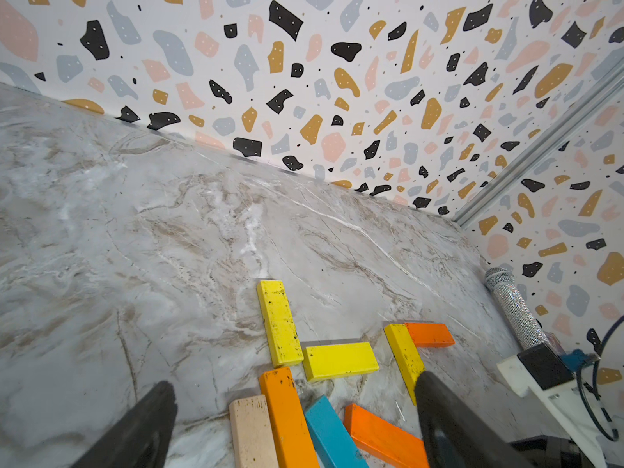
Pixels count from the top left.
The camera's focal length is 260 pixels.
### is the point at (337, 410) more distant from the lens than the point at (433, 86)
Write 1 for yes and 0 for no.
0

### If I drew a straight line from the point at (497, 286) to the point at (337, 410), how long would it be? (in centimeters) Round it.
47 centimeters

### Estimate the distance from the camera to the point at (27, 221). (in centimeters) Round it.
22 centimeters

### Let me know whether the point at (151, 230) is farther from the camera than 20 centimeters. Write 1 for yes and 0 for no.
1

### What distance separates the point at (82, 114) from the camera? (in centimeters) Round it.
35 centimeters

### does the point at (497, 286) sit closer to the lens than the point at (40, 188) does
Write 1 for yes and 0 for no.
0

